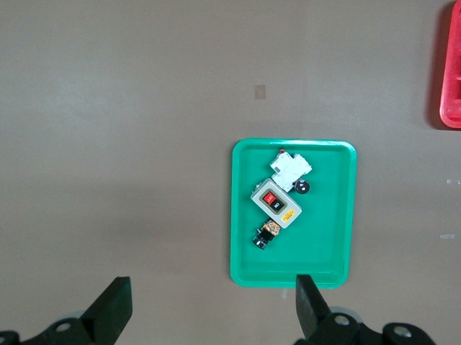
In the wrist camera image, does the red tray at pixel (450, 102) need to be moved right or left to be at the green tray at pixel (312, 247)?
left
Which direction in the image, down or up, should the red tray at pixel (450, 102) be moved toward the green tray at pixel (312, 247)?
down
The green tray at pixel (312, 247) narrower than 8 inches?
No.
